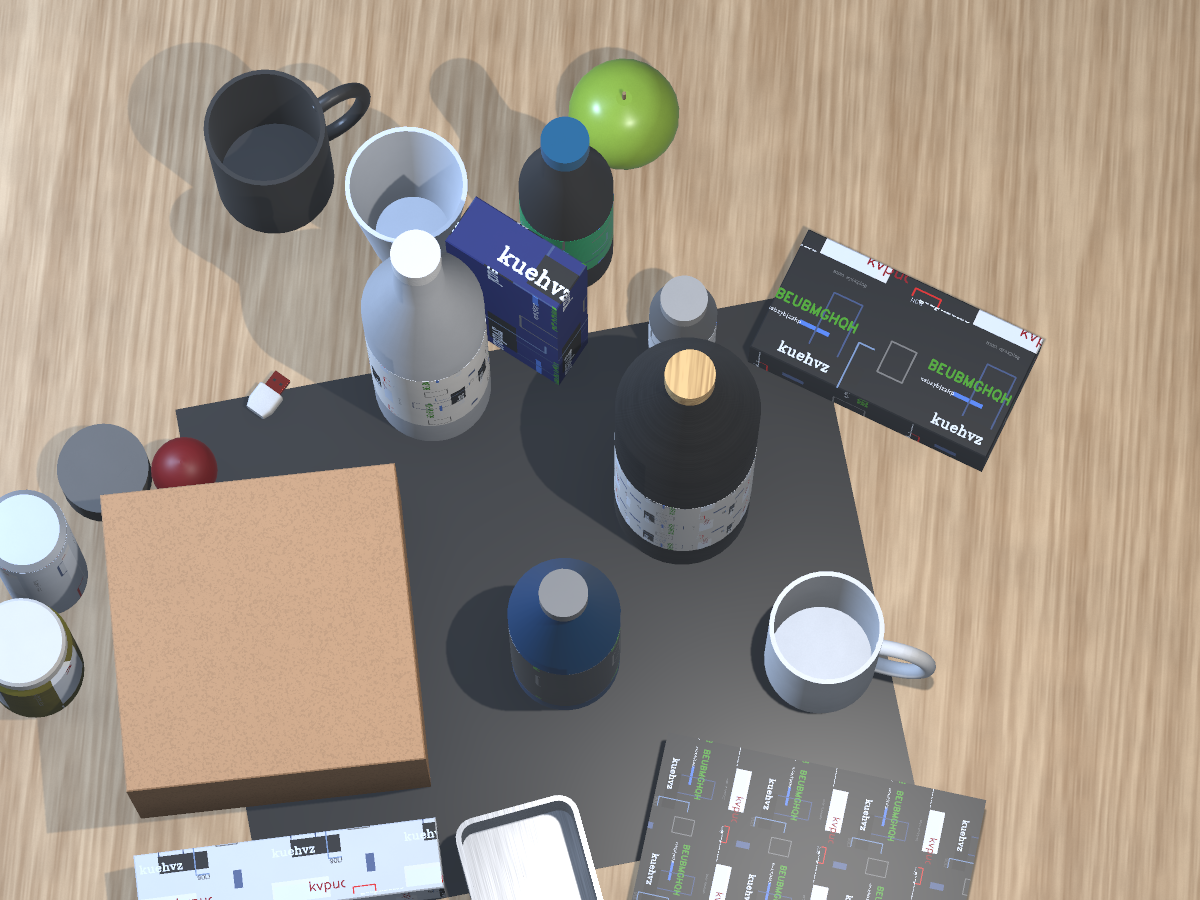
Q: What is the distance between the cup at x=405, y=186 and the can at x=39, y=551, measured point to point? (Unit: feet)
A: 1.2
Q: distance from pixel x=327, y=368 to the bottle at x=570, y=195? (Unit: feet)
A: 0.8
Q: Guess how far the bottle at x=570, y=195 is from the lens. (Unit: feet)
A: 9.8
